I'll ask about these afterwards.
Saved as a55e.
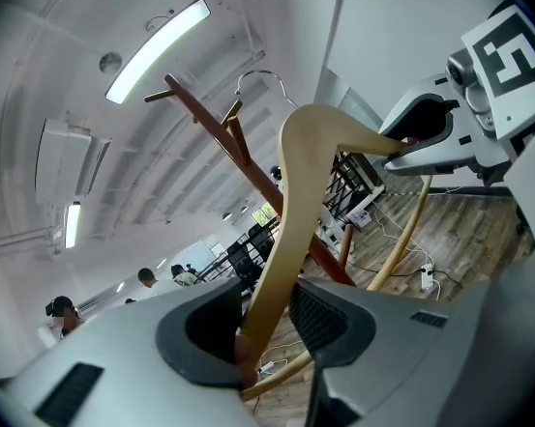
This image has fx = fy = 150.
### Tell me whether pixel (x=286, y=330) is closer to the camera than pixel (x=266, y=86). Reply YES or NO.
YES.

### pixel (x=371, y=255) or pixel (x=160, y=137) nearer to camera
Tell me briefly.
Pixel (x=371, y=255) is closest.

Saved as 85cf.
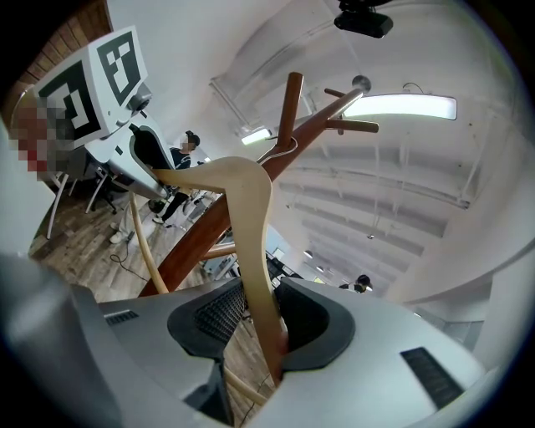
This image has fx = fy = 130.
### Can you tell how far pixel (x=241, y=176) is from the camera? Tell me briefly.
0.4 feet or so.

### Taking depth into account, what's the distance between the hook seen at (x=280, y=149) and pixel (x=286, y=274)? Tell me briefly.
It's about 8.9 feet.

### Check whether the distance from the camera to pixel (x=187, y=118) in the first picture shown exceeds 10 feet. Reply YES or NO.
NO.

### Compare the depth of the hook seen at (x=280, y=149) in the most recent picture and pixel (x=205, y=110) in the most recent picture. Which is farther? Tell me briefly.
Pixel (x=205, y=110) in the most recent picture, I'd say.

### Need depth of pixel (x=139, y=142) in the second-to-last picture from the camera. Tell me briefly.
It's 5.8 feet away.

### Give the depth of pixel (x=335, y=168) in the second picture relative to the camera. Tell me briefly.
I'd say 8.0 feet.

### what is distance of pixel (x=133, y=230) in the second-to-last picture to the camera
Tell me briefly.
Approximately 11.0 feet.

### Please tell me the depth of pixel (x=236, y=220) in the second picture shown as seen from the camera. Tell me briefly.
Approximately 0.3 feet.

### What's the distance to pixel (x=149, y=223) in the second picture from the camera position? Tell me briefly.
Depth: 6.1 feet.

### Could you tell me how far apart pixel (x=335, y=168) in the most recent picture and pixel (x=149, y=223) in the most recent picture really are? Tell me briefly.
Approximately 12.9 feet.

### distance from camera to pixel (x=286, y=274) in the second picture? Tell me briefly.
About 8.1 feet from the camera.

